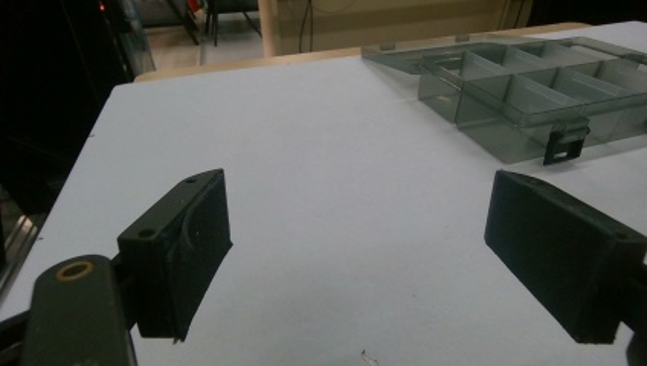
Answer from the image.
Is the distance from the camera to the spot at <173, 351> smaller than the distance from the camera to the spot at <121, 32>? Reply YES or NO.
YES.
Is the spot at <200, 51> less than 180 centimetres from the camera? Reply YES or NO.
NO.
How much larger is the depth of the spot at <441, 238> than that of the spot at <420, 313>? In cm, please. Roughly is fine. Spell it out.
Four centimetres.
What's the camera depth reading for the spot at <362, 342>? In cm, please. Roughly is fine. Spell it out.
Fourteen centimetres.
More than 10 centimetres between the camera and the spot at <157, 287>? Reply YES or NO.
NO.
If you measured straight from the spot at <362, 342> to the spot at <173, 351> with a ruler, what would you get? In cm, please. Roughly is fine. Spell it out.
Eight centimetres.
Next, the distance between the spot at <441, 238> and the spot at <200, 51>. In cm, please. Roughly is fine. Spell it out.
Two hundred eighty-five centimetres.
